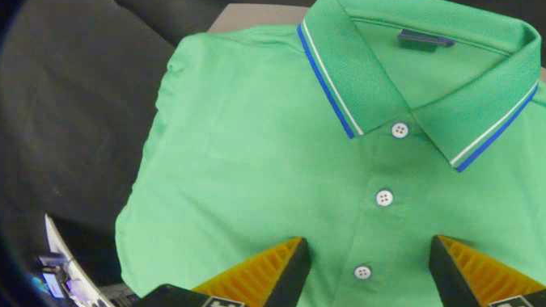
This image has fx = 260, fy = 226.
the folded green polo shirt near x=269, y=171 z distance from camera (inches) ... 6.1
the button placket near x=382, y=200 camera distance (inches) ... 4.9
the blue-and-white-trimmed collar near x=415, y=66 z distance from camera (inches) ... 4.9
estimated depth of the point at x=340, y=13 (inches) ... 5.5
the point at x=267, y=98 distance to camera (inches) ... 6.6
